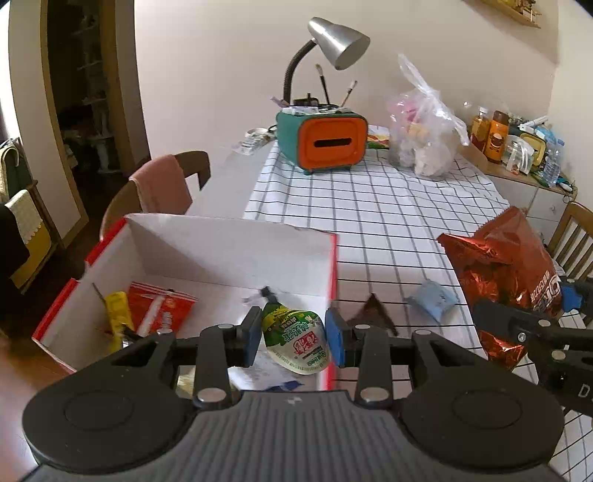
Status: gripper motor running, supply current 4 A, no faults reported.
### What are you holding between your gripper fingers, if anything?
A green and white packet

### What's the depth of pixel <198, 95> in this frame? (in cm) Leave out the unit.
91.1

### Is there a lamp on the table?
Yes, there is.

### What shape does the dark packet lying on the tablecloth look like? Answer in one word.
Triangle

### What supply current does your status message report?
4 A

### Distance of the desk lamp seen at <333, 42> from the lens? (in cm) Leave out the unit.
57.3

